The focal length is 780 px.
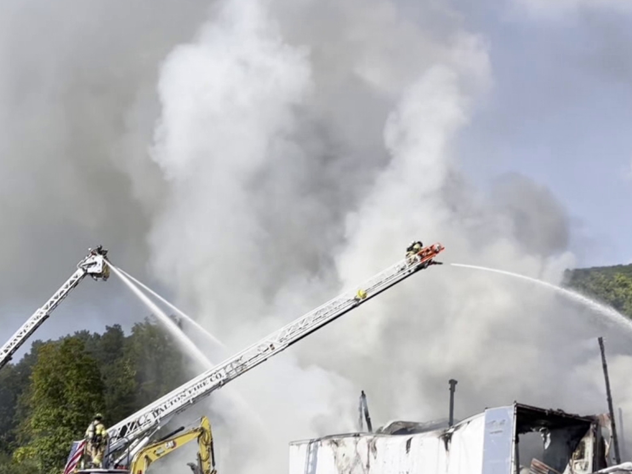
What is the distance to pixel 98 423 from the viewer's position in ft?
72.1

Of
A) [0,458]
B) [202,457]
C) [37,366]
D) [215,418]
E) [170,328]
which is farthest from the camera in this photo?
[0,458]

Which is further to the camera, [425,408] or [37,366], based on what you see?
[37,366]

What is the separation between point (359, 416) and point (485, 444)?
13.3 m

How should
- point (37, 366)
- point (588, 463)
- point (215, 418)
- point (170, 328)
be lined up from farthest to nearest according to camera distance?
point (37, 366) → point (215, 418) → point (170, 328) → point (588, 463)

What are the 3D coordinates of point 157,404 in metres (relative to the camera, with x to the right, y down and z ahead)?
(-5.20, 5.50, 25.14)

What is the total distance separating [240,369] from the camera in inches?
1006

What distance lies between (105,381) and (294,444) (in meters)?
49.6

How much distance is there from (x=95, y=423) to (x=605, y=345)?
99.5 feet

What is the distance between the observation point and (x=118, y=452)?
24545 mm

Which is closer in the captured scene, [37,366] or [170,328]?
[170,328]

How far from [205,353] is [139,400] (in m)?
31.6

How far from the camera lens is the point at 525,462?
2197cm

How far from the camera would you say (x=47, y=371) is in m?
48.5

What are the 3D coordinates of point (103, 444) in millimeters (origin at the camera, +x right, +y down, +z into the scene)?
(-6134, 6003, 22002)

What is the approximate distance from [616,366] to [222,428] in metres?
19.6

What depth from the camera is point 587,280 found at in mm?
67724

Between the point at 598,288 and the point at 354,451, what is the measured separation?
47.7 metres

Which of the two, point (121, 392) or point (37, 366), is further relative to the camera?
point (121, 392)

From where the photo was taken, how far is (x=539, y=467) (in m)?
19.9

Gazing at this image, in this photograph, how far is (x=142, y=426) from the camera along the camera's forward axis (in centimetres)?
2464

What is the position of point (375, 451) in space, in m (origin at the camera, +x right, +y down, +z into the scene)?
(1.68, 6.11, 22.23)

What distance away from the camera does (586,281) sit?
219 ft
